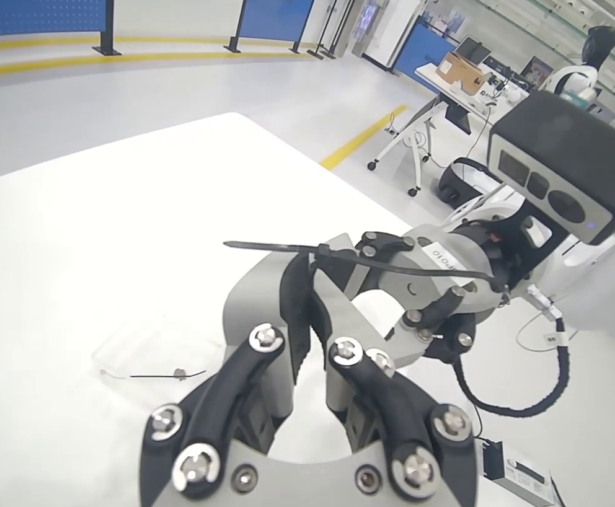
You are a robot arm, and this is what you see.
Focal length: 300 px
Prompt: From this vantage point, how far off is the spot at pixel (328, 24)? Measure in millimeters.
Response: ~4390 mm

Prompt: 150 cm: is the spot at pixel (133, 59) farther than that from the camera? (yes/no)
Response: yes

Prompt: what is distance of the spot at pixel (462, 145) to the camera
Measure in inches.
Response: ~160.1 in

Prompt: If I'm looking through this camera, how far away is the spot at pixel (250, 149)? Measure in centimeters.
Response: ~66.3 cm

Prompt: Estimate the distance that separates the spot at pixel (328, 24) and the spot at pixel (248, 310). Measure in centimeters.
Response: ~546.5 cm

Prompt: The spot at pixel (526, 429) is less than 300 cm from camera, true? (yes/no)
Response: yes

